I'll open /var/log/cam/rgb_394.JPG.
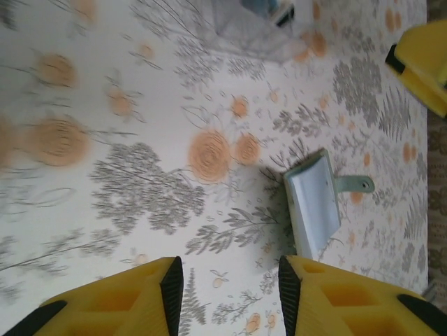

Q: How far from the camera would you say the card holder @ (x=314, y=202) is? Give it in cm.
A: 29.0 cm
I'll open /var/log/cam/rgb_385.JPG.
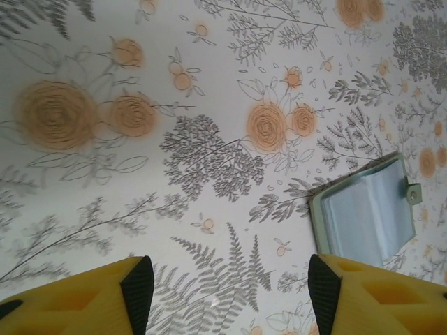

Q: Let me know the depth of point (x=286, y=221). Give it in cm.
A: 23.2 cm
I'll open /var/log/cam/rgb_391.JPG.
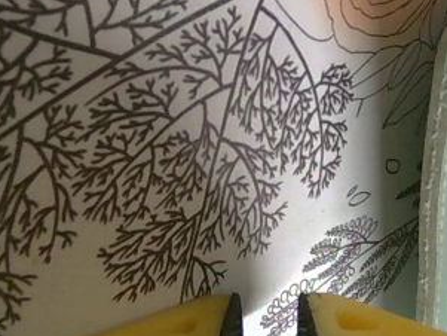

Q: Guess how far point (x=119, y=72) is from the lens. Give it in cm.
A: 6.7 cm
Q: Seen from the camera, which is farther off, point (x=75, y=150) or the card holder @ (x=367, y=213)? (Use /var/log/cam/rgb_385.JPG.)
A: the card holder @ (x=367, y=213)
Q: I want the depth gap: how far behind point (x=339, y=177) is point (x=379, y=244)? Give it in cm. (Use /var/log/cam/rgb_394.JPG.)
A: 9.8 cm
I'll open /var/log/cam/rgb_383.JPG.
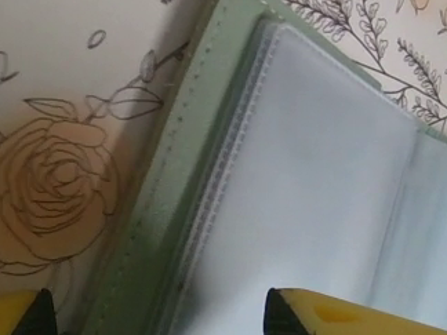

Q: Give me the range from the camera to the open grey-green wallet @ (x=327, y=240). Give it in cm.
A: 13.6 cm
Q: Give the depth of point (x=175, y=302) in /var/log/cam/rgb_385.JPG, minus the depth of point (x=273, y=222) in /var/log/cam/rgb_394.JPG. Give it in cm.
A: -8.6 cm
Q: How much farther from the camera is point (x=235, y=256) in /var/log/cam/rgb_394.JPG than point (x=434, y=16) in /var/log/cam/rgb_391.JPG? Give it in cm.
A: 13.5 cm
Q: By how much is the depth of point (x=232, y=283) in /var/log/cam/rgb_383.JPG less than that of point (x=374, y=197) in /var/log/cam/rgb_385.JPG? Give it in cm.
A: 15.1 cm
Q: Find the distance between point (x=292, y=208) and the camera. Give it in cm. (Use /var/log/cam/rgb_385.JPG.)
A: 23.6 cm
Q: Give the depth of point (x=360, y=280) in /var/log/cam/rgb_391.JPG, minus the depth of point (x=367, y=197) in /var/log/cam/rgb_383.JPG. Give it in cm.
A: -2.2 cm
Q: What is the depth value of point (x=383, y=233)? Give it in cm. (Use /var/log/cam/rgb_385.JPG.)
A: 27.9 cm
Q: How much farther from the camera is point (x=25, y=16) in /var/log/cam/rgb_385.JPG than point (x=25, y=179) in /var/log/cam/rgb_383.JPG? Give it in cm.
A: 5.6 cm
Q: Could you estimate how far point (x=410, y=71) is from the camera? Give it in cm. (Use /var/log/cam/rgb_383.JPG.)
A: 15.9 cm
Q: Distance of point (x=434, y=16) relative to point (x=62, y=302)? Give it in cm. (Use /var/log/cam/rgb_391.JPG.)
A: 8.0 cm
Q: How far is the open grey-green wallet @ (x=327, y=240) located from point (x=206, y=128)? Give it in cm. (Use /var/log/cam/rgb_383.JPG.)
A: 4.4 cm
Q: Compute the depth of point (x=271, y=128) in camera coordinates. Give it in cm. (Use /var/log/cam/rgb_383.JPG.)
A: 12.1 cm
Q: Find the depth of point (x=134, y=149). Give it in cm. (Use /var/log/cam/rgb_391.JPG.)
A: 7.3 cm
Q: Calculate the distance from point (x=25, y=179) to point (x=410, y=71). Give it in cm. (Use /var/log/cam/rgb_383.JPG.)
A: 11.5 cm
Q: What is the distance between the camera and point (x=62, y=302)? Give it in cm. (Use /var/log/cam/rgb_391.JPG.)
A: 7.5 cm
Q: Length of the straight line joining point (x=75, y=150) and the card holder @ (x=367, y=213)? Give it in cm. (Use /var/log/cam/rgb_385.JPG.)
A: 25.5 cm
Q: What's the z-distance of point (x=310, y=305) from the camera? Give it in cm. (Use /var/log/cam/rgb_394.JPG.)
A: 6.1 cm
